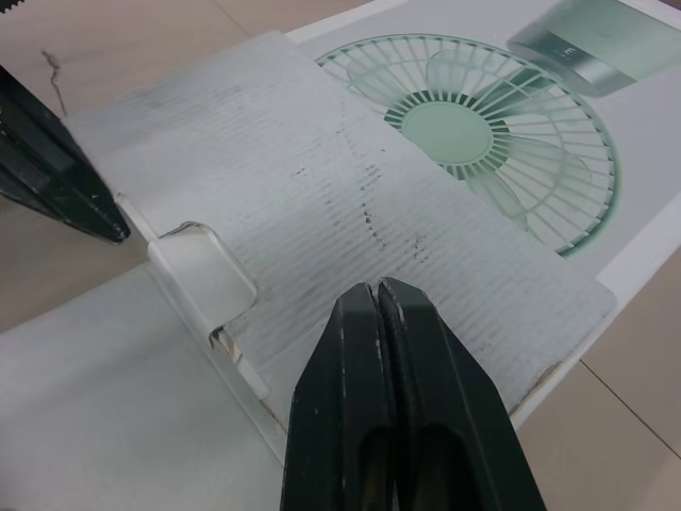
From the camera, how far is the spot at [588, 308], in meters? 0.103 meters
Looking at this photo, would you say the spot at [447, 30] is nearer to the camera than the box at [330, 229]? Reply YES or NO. NO
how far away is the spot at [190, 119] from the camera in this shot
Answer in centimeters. 13.5 centimeters
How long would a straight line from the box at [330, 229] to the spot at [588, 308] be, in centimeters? 6.9 centimeters
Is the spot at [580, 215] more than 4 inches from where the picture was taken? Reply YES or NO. YES
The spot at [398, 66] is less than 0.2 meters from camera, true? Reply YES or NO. YES
